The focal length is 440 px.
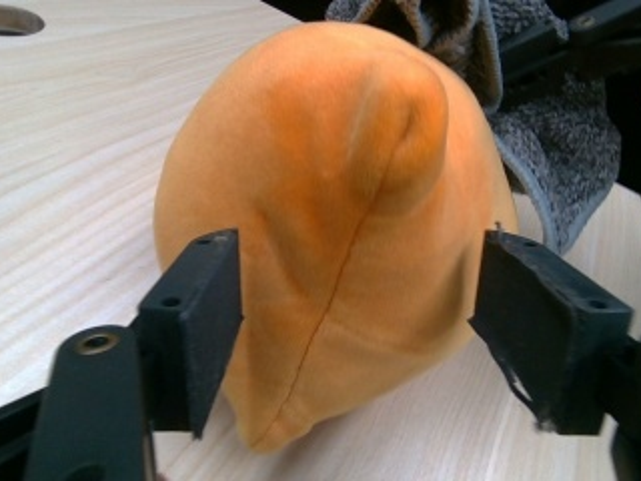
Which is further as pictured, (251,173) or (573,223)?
(573,223)

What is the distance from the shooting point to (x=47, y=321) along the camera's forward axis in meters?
0.16

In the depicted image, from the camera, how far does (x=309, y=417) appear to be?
122mm

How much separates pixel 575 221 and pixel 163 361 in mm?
163

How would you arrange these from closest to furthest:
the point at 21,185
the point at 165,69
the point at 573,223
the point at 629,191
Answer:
the point at 573,223
the point at 21,185
the point at 165,69
the point at 629,191

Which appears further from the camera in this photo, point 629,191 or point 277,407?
point 629,191

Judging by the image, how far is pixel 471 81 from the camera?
156 millimetres

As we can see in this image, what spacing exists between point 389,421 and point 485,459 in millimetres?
39

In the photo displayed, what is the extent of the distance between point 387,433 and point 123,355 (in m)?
0.12

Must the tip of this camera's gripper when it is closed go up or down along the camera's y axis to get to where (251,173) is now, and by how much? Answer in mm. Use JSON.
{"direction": "up", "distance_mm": 22}

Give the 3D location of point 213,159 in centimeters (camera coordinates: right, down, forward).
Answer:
(-2.5, -1.9, 10.2)

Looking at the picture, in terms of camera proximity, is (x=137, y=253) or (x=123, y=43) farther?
(x=123, y=43)

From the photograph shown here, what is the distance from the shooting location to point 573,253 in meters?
0.28

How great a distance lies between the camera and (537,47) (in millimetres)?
145

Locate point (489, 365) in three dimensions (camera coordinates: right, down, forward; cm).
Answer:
(7.7, 5.7, 19.7)

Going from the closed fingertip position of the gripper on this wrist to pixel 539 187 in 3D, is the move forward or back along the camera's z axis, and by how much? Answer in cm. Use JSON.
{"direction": "forward", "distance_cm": 5.3}

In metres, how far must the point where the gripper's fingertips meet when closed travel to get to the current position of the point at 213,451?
0.08

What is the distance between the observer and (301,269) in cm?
10.0

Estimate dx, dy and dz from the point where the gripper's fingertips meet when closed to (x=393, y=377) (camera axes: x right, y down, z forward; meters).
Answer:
(0.010, 0.031, 0.008)

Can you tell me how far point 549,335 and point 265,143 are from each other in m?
0.07

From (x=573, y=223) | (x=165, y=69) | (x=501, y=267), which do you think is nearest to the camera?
(x=501, y=267)

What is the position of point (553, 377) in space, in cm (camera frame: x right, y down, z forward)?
(3.9, 2.3, 7.2)

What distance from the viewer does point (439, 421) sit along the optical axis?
170mm

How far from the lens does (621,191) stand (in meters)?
0.37

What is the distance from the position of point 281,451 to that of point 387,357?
5.9cm

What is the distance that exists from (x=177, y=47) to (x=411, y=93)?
0.973 feet

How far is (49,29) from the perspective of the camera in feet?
0.99
